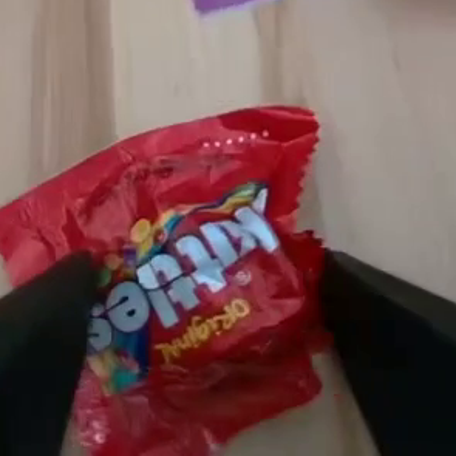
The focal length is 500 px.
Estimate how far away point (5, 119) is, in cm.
11.0
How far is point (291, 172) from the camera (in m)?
0.096
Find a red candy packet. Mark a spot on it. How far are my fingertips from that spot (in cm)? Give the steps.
Where the fingertips would meet: at (211, 266), depth: about 10.9 cm
Red candy packet: at (192, 234), depth: about 9.4 cm
Ahead = object depth - fingertip depth = 9.4 - 10.9 = -1.5 cm
Right of the fingertips: about -0.5 cm
Down from the fingertips: about -0.9 cm
Straight-line distance = sqrt(ahead^2 + right^2 + down^2) = sqrt((-1.5)^2 + (-0.5)^2 + (-0.9)^2) = 1.8 cm
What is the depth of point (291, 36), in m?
0.107
